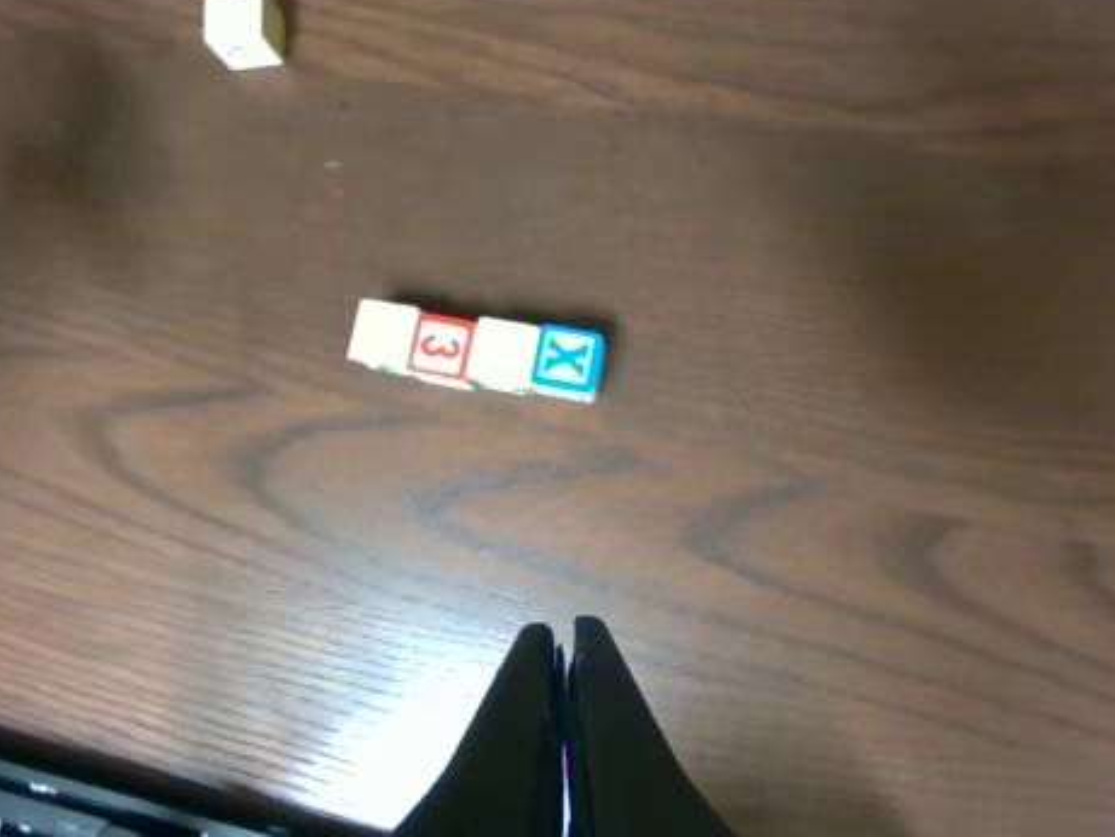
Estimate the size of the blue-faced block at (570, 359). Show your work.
Physical size ≈ 3.3 cm
Endpoints: (563, 398), (576, 329)
Apparent size = sqrt((576 - 563)^2 + (398 - 329)^2) = 70 px
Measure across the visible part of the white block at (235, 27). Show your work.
Physical size ≈ 4.1 cm
Endpoints: (204, 27), (284, 27)
Apparent size = 284 - 204 = 80 px
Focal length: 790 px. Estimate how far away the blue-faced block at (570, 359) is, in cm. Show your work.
Depth = focal length * physical size / apparent size = 790 * 3.3 / 70 = 37.2 cm
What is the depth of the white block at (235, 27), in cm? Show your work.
Depth = focal length * physical size / apparent size = 790 * 4.1 / 80 = 40.5 cm
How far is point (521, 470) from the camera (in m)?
0.394
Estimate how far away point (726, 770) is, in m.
0.364
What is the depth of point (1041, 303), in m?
0.376
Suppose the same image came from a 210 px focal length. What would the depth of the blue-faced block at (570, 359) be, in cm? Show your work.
Depth = focal length * physical size / apparent size = 210 * 3.3 / 70 = 9.9 cm
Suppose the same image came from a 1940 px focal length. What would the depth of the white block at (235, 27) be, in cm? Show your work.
Depth = focal length * physical size / apparent size = 1940 * 4.1 / 80 = 99.4 cm
